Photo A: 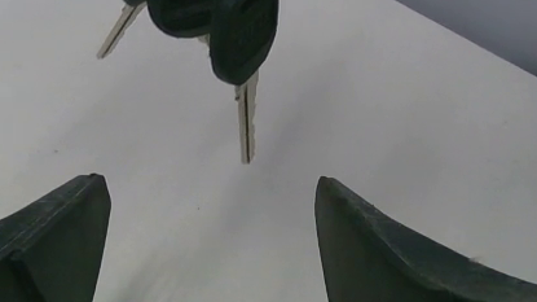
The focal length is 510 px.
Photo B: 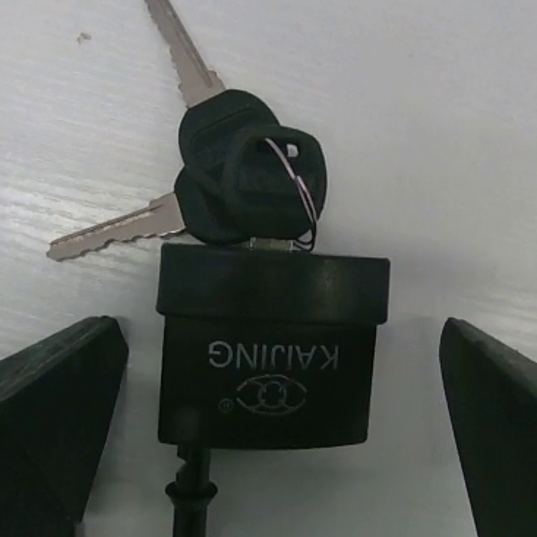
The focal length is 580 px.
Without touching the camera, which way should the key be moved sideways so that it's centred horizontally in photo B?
Right.
